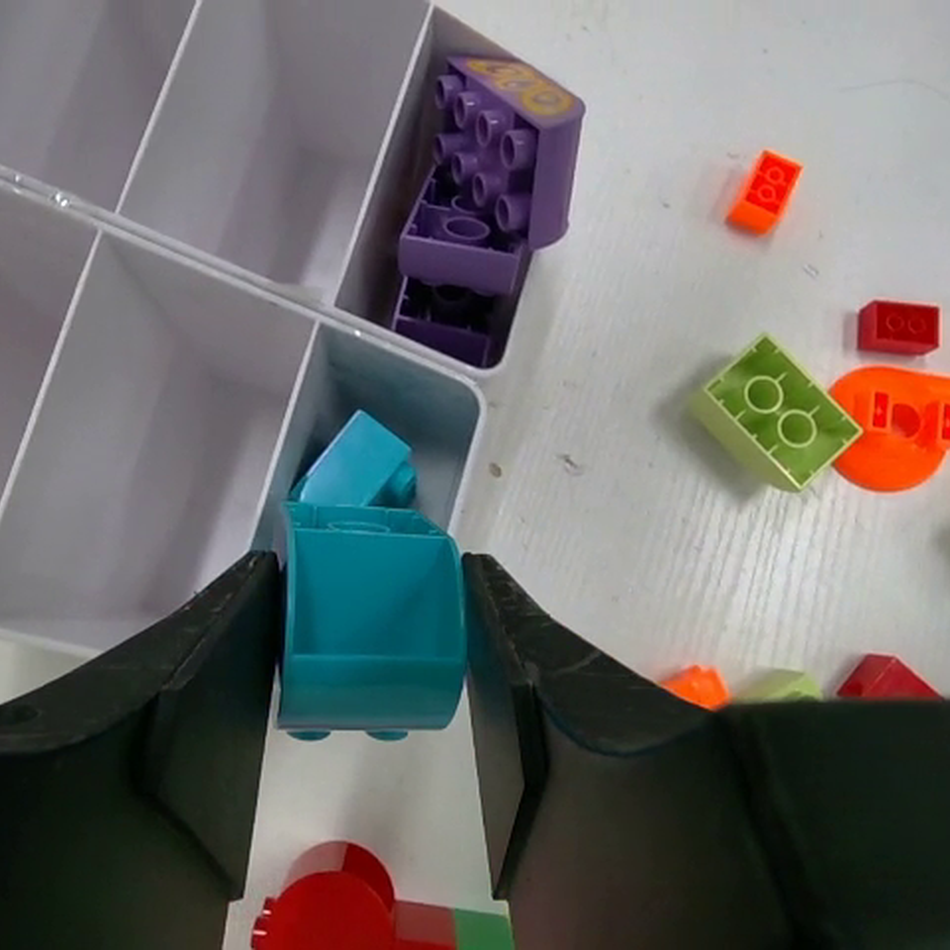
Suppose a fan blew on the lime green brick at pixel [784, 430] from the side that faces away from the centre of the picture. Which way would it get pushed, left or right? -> left
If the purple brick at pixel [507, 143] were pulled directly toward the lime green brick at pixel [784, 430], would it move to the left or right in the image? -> right
